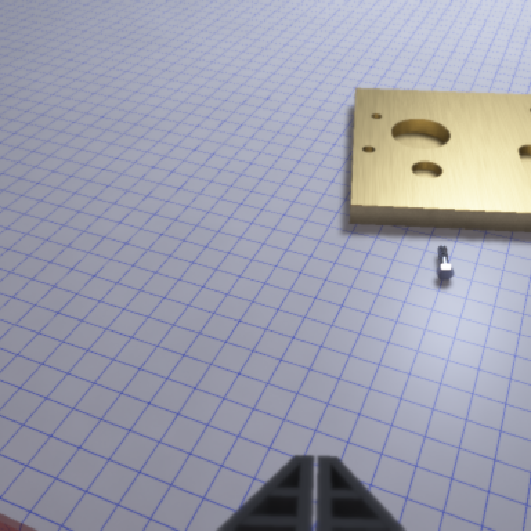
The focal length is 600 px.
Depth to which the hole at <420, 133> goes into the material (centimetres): 1.0
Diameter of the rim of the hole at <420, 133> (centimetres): 3.9
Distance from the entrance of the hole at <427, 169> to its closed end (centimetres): 0.6
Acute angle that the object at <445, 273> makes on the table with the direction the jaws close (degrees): 87
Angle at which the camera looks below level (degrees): 42
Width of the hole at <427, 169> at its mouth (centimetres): 1.9
